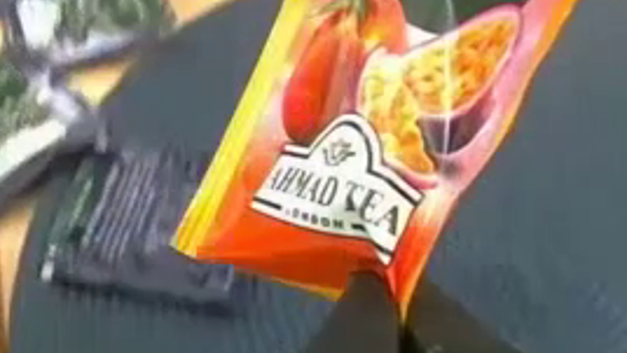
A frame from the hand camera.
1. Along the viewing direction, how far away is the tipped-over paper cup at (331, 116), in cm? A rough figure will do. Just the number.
not in the image
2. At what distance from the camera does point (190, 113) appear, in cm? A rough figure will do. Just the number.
33
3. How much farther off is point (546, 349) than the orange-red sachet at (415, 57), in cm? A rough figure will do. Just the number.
14
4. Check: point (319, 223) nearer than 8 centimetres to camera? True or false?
false
